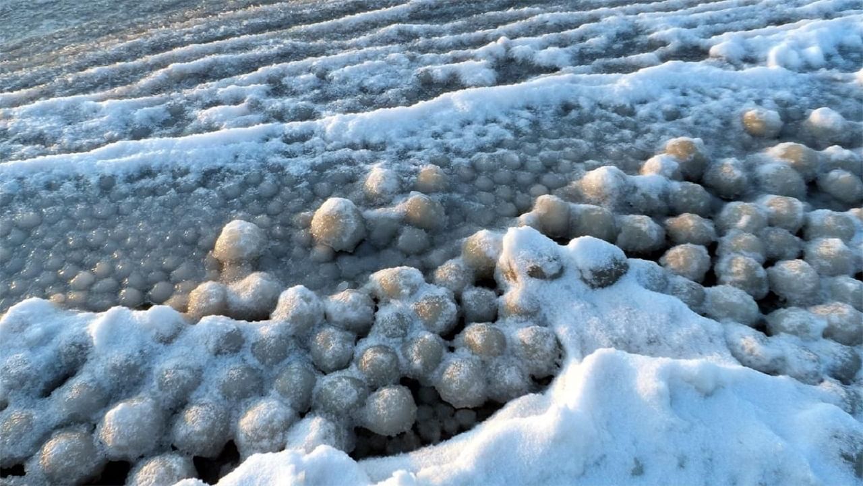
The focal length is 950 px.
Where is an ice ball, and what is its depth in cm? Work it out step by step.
Position in the image: (70, 457)
Endpoints: (39, 459), (102, 455)
Apparent size = sqrt((102 - 39)**2 + (459 - 455)**2) = 63 px
Real size ~ 9.5 cm
Depth = focal length * real size / apparent size = 950 * 9.5 / 63 = 143.3 cm
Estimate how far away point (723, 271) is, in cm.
171.1
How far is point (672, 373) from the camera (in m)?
1.440
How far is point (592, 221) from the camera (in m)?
1.767
